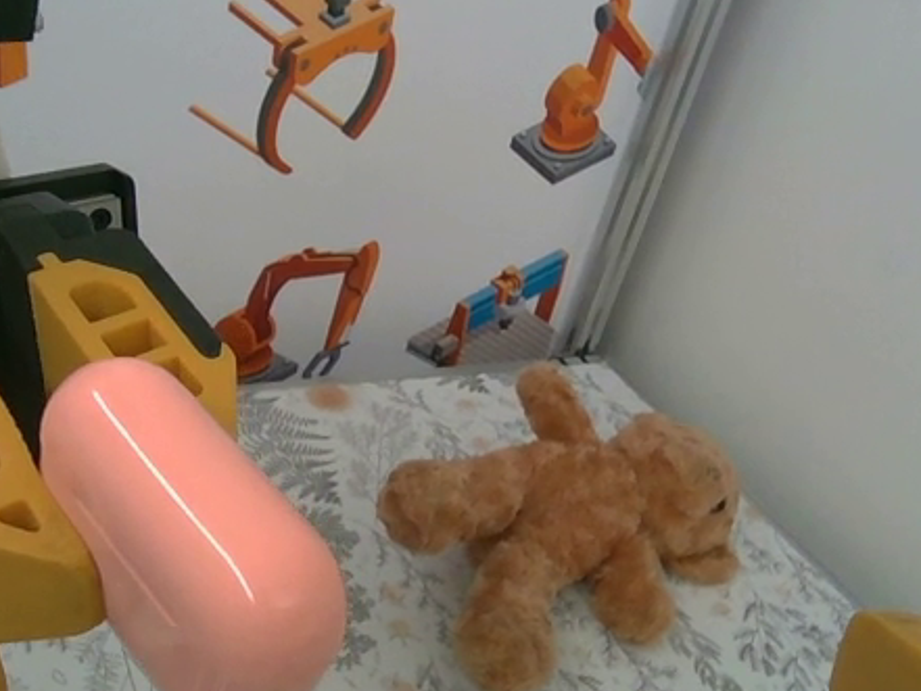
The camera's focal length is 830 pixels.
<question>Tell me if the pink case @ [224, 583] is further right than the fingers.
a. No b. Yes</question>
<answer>a.</answer>
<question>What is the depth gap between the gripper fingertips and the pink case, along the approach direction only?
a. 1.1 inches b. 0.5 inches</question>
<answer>b.</answer>
